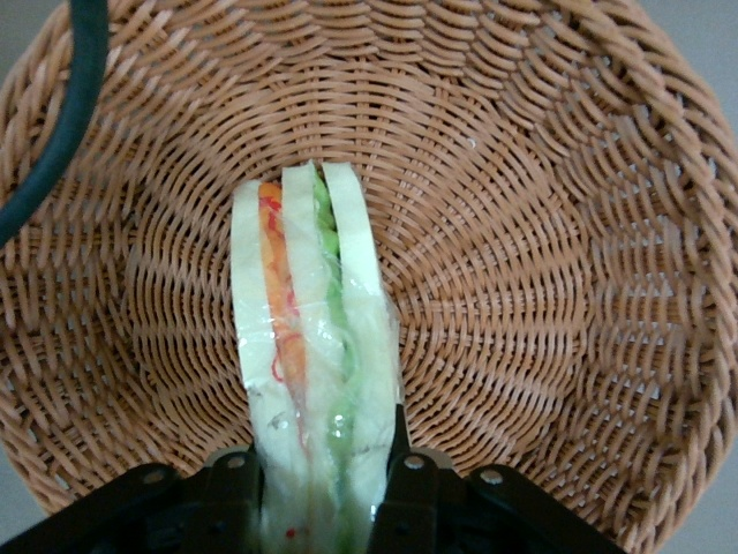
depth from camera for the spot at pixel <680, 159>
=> 144 mm
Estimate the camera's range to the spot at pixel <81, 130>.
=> 139 mm
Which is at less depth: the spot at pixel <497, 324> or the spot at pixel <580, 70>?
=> The spot at pixel <580, 70>
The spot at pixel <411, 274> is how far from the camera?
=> 197 mm
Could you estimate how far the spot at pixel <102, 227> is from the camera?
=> 198 mm
